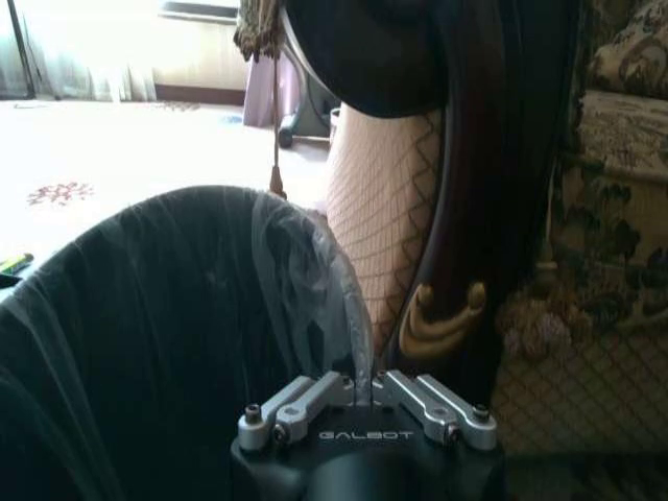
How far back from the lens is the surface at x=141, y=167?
approx. 154.5 cm
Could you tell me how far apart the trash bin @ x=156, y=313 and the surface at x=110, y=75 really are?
approx. 292.9 cm
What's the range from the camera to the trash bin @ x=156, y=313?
approx. 22.7 cm
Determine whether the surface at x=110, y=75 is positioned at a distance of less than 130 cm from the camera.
no
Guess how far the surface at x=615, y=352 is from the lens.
approx. 48.6 cm
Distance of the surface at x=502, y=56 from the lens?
approx. 32.6 cm
